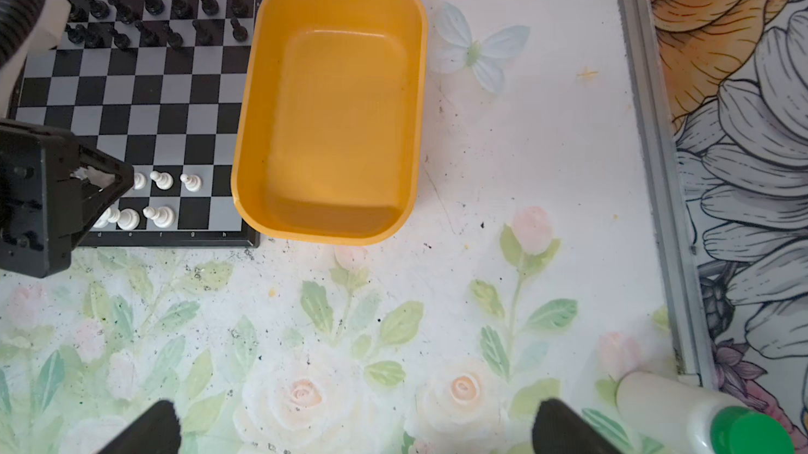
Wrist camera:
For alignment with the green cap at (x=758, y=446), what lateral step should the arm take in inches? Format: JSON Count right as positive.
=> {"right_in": 10.2}
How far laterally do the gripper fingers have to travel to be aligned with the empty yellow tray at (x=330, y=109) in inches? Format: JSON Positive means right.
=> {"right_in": -0.9}
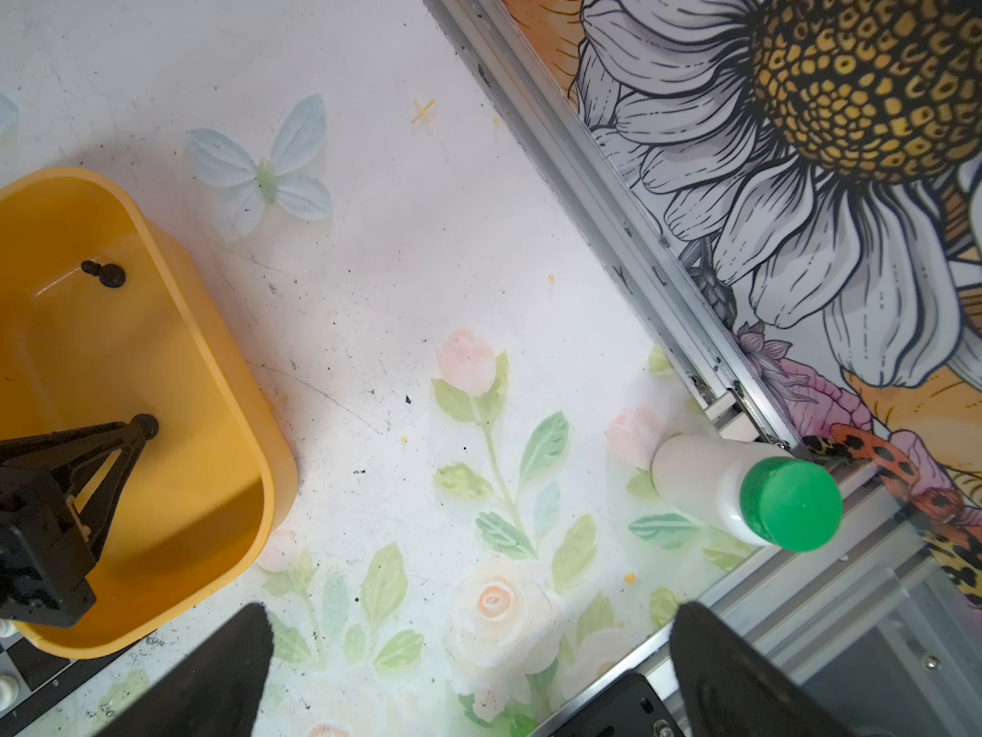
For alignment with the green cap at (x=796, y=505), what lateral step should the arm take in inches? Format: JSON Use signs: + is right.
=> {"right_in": 6.0}
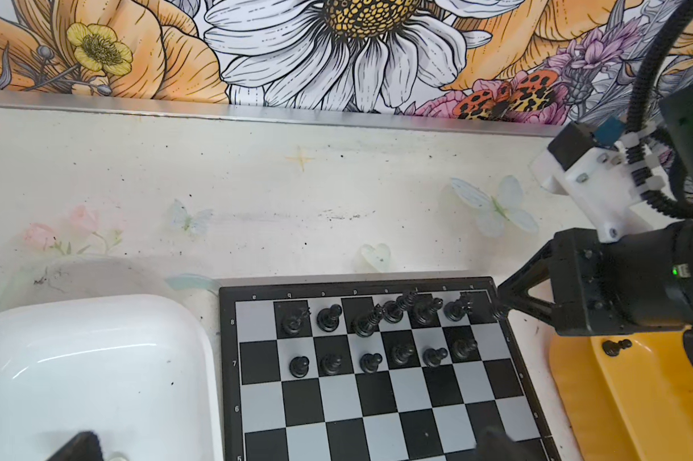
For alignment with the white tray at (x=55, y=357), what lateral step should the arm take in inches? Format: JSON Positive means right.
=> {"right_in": -6.9}
